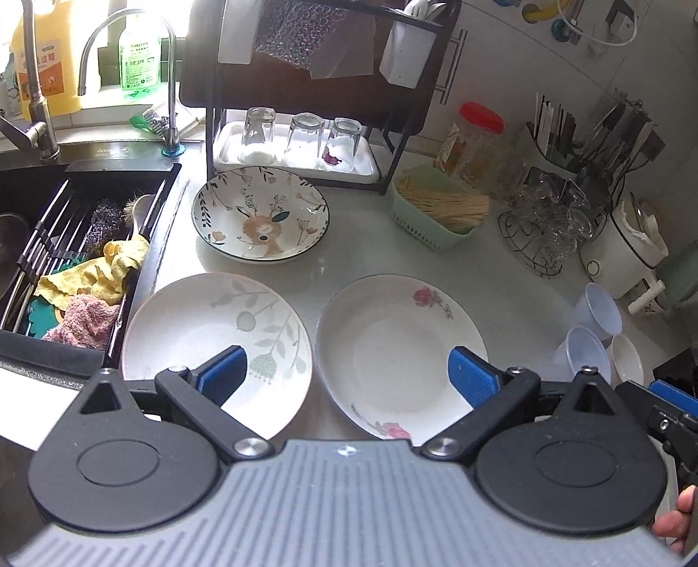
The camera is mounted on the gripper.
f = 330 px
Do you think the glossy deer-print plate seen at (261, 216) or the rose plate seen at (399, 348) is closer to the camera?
The rose plate
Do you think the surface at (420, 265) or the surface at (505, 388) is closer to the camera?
The surface at (505, 388)
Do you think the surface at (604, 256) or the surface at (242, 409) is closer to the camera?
The surface at (242, 409)
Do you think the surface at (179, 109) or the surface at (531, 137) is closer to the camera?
The surface at (179, 109)
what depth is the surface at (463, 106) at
Approximately 53.8 centimeters
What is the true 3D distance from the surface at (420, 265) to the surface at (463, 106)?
Approximately 33.7 centimeters
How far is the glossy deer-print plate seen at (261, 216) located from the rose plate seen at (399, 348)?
Approximately 25.2 centimeters
